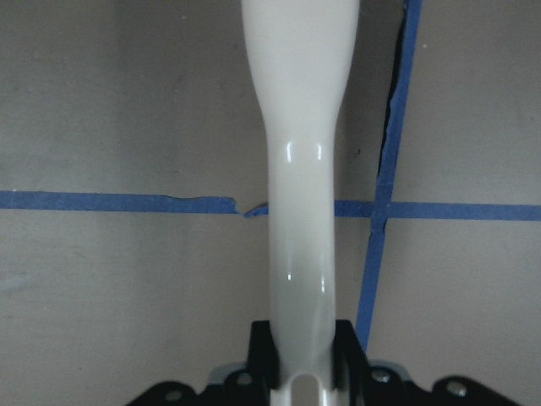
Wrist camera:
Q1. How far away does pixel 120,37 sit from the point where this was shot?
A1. About 18.7 cm from the camera.

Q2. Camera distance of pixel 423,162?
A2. It's 21.8 cm away.

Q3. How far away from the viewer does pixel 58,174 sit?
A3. 20.4 cm from the camera.

